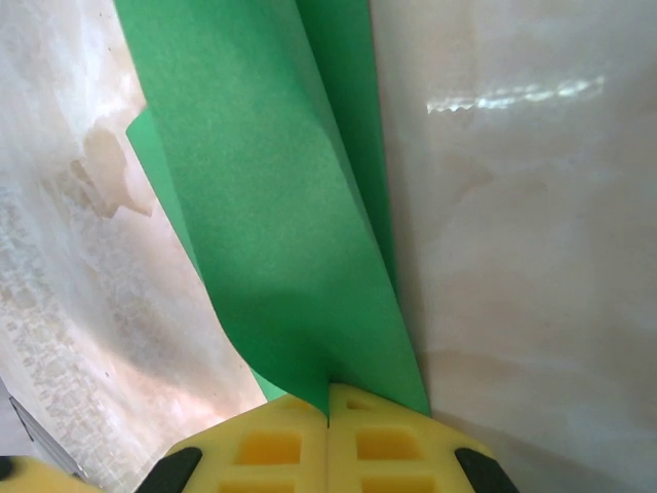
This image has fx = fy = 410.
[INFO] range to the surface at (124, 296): 14.8 centimetres
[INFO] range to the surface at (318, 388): 7.8 centimetres
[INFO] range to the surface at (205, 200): 6.4 centimetres
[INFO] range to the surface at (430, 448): 6.3 centimetres
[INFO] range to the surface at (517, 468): 6.7 centimetres
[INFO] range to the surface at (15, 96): 14.1 centimetres
